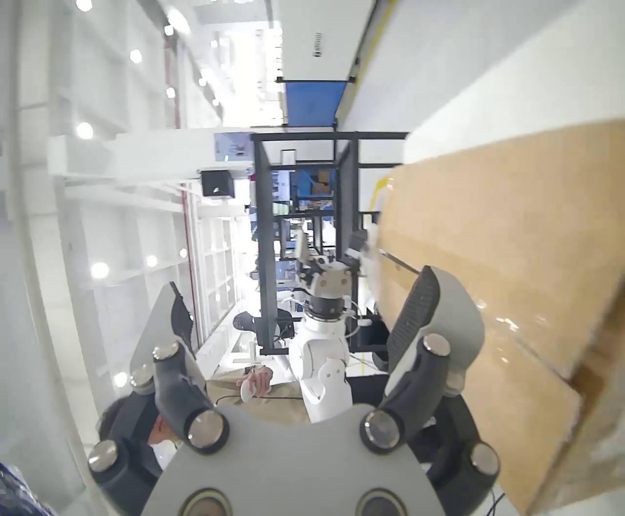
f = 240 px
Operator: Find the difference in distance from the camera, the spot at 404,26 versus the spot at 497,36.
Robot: Approximately 0.78 m.
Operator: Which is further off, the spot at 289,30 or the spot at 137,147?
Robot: The spot at 137,147.
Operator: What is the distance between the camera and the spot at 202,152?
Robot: The depth is 3.89 m.
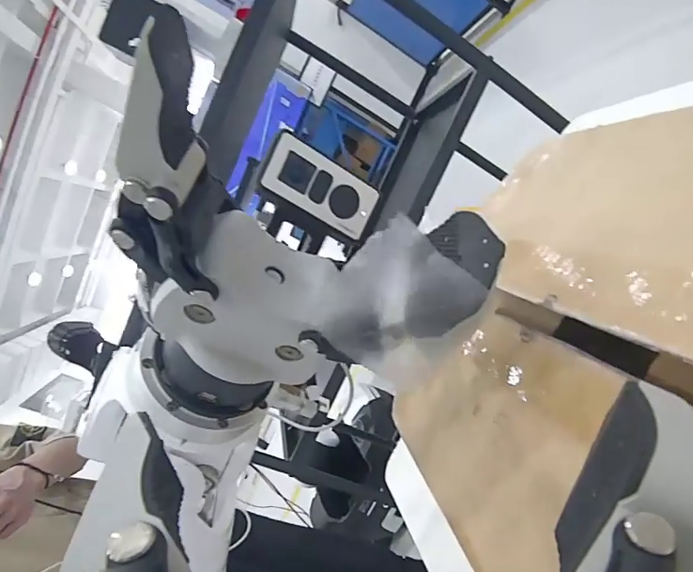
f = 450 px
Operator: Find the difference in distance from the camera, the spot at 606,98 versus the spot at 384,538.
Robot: Approximately 0.23 m.
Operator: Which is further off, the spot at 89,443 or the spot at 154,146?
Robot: The spot at 89,443.
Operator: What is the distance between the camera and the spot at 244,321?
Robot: The depth is 0.20 m.
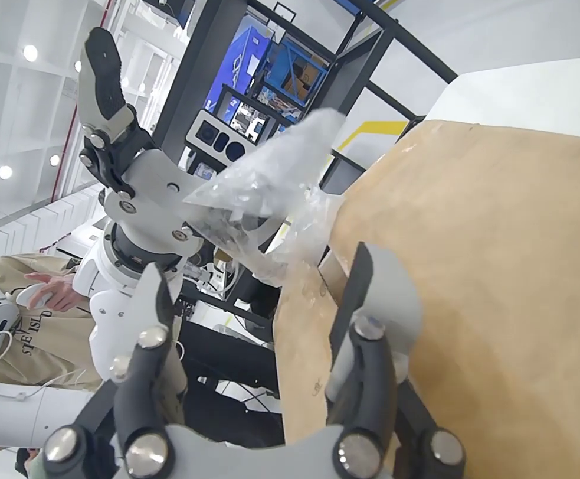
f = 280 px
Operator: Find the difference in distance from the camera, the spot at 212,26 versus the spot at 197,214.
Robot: Approximately 0.39 m.
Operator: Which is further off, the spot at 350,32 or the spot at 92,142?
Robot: The spot at 350,32.
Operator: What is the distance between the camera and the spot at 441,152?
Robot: The depth is 0.19 m.
